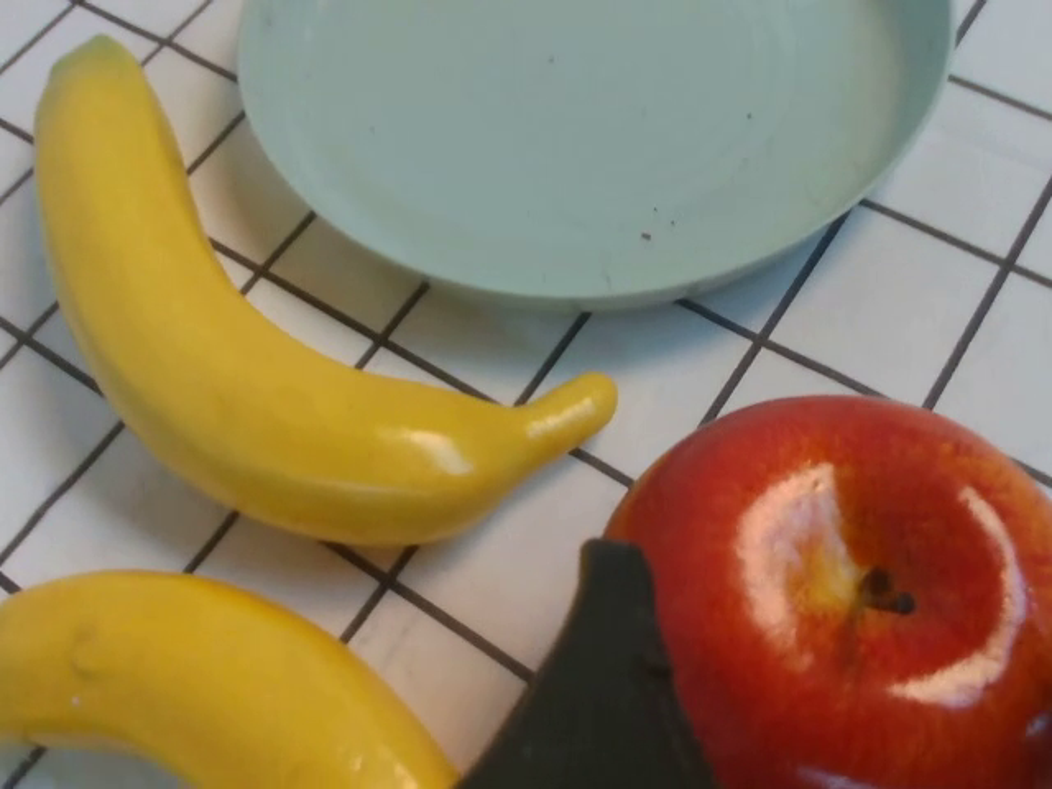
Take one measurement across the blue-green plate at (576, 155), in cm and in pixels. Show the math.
Real size ≈ 15.2 cm
Edges: (268, 154), (899, 154)
Size in the image = 899 − 268 = 631 px
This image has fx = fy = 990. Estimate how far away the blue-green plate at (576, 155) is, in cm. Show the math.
Distance from the camera = focal length × real size / size in the image = 990 × 15.2 / 631 = 23.8 cm
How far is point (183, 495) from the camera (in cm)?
22.8
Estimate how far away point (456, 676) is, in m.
0.203
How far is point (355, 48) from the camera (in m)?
0.280
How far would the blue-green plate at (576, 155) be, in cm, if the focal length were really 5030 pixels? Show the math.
Distance from the camera = focal length × real size / size in the image = 5030 × 15.2 / 631 = 121.2 cm
